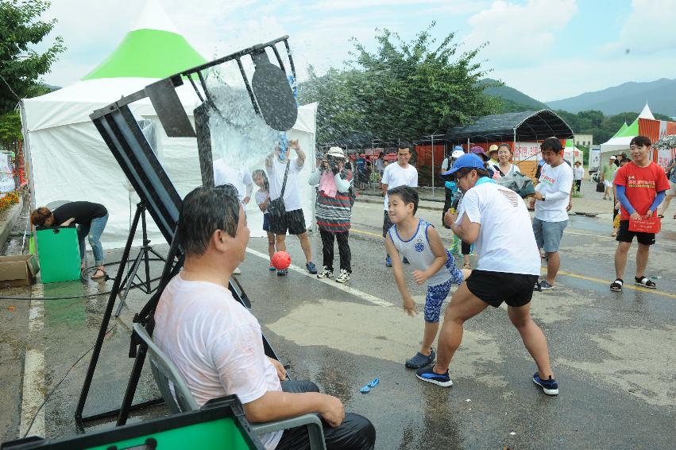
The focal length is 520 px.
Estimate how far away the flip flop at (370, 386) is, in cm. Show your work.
Opposite edges: (360, 392), (379, 379)
Physical size ~ 18.2 cm
Size in the image = sqrt((379 - 360)**2 + (392 - 379)**2) = 23 px
Distance = focal length * physical size / size in the image = 520 * 18.2 / 23 = 411.5 cm
